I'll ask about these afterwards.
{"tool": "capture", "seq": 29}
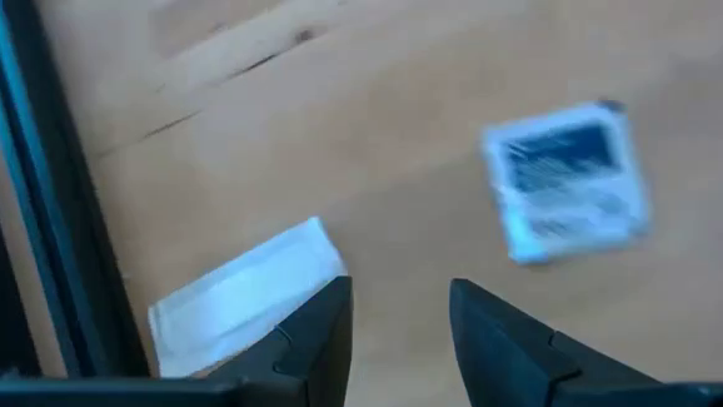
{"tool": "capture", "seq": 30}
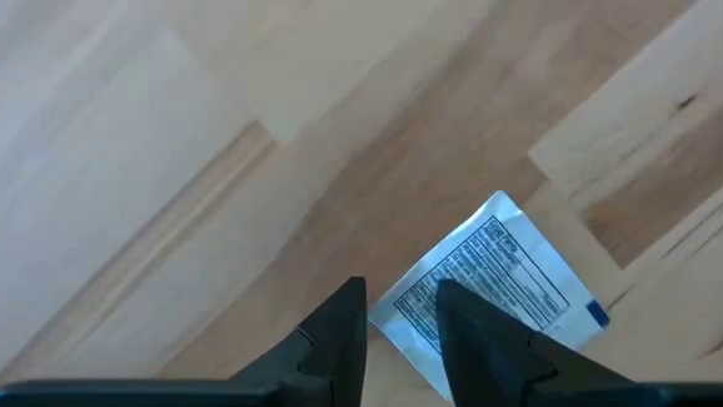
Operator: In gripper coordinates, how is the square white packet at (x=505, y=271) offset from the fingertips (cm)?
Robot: About 3.1 cm to the right, 0.1 cm up and 1.6 cm forward.
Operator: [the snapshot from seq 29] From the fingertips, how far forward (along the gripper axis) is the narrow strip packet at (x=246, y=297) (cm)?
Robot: 7.5 cm or so.
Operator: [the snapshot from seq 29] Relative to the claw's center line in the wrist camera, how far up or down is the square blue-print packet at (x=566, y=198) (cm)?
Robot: Around 1.0 cm up, I think.
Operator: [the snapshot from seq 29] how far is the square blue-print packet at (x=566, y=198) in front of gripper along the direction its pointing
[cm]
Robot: 6.8 cm forward.
